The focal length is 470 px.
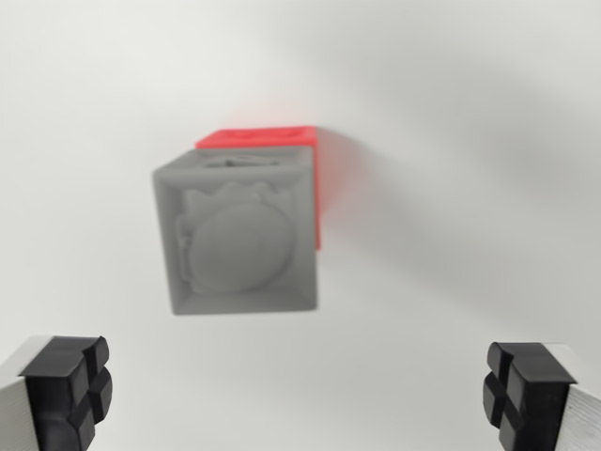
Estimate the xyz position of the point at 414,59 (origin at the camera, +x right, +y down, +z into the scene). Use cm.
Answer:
(5.6, -8.7, 24.9)

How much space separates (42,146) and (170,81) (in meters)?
0.081

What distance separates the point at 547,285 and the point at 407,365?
97 mm

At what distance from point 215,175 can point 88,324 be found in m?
0.185

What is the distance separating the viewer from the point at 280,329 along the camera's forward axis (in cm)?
29.3

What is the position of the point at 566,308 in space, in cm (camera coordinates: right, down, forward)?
(15.5, 4.9, 28.7)

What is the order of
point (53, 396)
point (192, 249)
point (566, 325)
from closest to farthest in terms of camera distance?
1. point (53, 396)
2. point (192, 249)
3. point (566, 325)

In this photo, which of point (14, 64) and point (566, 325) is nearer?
point (14, 64)

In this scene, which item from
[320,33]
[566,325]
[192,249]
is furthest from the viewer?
[566,325]

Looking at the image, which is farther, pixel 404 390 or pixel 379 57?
pixel 404 390

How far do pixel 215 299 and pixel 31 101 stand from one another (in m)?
0.171

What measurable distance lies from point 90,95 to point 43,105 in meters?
0.027

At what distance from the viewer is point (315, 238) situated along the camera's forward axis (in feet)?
0.552

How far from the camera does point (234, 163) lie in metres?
0.184

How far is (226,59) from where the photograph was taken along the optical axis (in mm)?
251

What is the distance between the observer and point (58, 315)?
293mm

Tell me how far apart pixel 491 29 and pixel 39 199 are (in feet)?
0.861

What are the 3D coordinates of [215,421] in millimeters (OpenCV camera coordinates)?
(-60, 127, 313)

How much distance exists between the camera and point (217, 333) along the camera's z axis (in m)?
0.295

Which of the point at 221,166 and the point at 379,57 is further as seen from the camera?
the point at 379,57

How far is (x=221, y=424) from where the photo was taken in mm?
314

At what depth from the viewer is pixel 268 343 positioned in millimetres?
296

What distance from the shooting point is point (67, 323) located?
295mm
